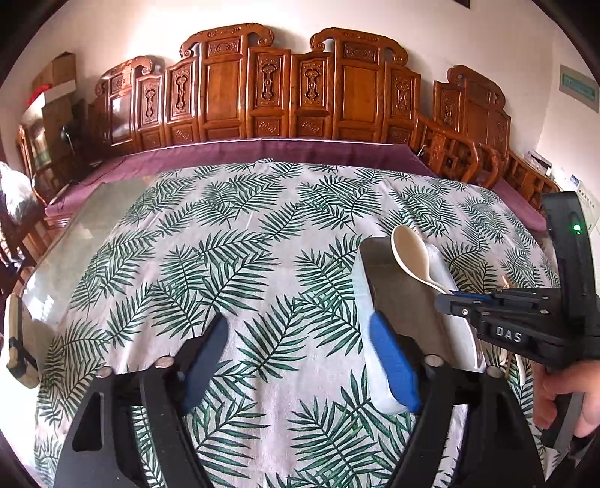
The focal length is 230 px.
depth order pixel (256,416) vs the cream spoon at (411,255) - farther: cream spoon at (411,255)
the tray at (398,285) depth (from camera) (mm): 298
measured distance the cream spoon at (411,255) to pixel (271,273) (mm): 180
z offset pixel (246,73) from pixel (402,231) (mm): 647
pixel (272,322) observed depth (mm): 260
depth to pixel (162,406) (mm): 54
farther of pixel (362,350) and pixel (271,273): pixel (271,273)
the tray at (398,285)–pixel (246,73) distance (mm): 1194
